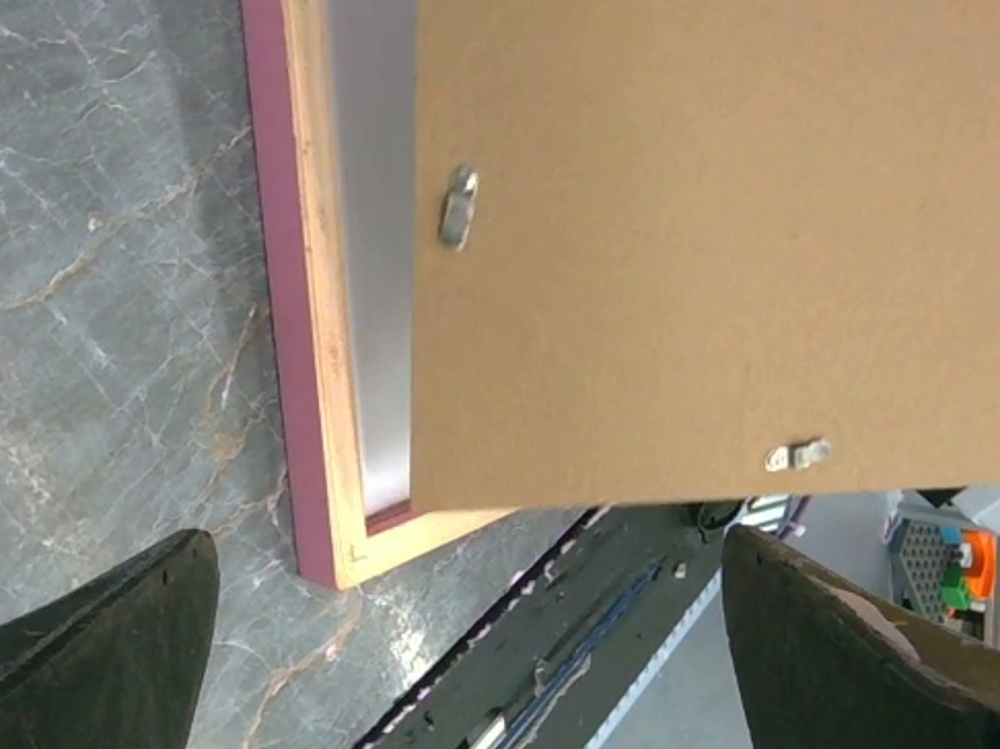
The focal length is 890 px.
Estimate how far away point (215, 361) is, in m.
0.27
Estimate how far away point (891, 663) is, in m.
0.09
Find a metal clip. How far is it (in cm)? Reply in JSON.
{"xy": [466, 180], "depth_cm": 25.7}
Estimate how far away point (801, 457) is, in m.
0.31
